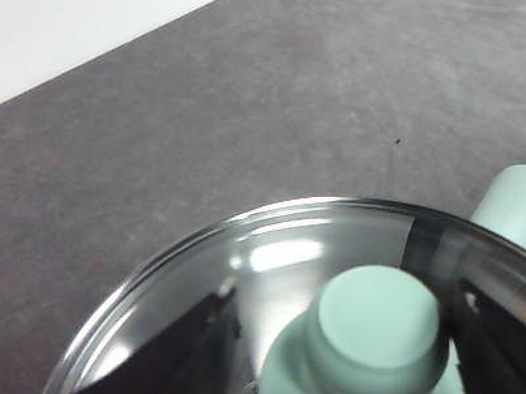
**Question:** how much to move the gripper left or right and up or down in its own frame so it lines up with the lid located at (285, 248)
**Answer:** 2.2cm left, 3.2cm down

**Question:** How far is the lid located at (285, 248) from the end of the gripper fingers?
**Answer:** 9.0cm

